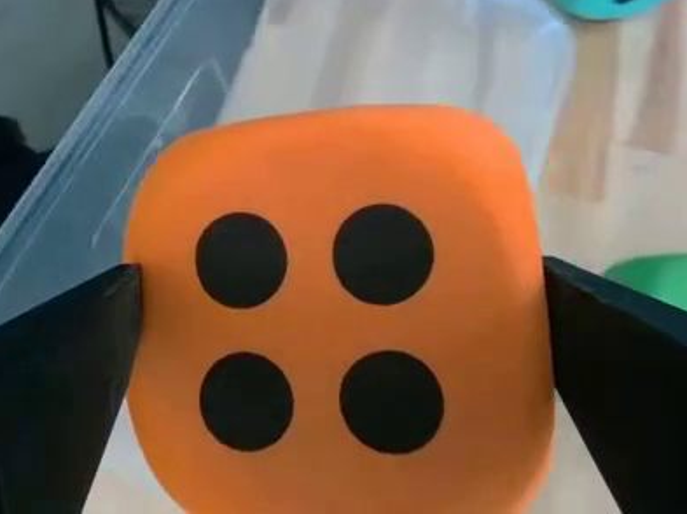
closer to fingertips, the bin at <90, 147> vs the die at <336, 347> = The die
